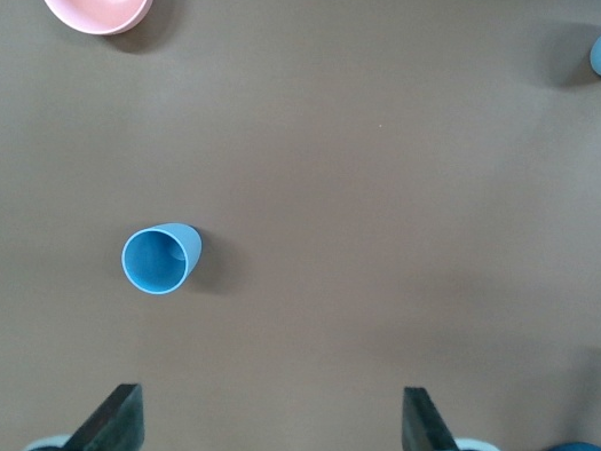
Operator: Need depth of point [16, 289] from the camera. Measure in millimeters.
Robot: Looks like 644 mm.
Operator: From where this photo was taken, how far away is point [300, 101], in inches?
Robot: Looks like 22.8 in.
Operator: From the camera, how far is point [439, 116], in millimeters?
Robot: The camera is 572 mm from point [439, 116].
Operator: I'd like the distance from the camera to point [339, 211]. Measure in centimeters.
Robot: Depth: 60.1 cm.
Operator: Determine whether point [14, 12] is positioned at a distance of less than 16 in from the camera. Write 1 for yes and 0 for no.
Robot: 0
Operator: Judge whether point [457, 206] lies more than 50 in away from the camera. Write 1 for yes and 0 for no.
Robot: 0
